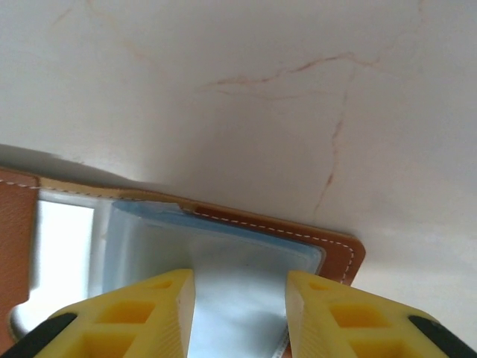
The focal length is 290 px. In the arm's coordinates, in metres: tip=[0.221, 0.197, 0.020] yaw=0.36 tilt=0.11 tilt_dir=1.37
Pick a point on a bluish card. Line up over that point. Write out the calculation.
Bluish card: at (223, 250)
Where the gripper would land: (241, 283)
Offset right in the image: about -0.005 m
Offset up in the image: about 0.014 m
Image right, in the arm's axes = (cos(yaw), sin(yaw)) = (cos(0.36), sin(0.36)) = (0.936, 0.352)
Image up, in the arm's axes = (-sin(yaw), cos(yaw)) = (-0.352, 0.936)
Move = offset right * image right + offset up * image up = -0.005 * (0.936, 0.352) + 0.014 * (-0.352, 0.936) = (-0.010, 0.011) m
Goal = tip + move = (0.221, 0.197) + (-0.010, 0.011) = (0.211, 0.208) m
Length of the move = sqrt((-0.010)^2 + 0.011^2) = 0.015 m
Lined up before the move (within 0.02 m)? 0.015 < 0.02, so yes
